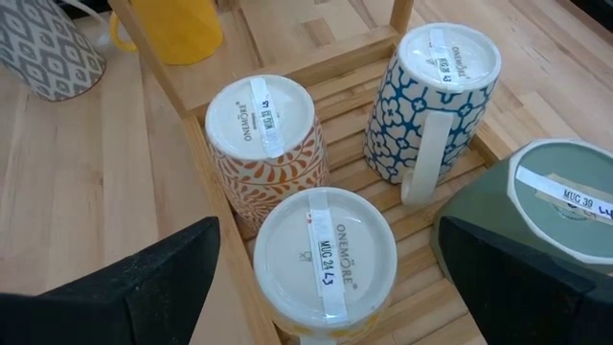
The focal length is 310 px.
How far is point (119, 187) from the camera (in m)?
0.286
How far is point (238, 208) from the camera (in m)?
0.224
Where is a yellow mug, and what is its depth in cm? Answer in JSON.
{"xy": [179, 22], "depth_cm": 32.4}
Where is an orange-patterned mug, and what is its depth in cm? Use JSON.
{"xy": [262, 127], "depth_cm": 17.7}
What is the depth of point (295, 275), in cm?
13.4
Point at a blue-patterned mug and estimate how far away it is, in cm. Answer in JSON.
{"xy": [443, 68], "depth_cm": 19.5}
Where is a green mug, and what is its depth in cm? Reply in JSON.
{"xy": [539, 199], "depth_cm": 15.8}
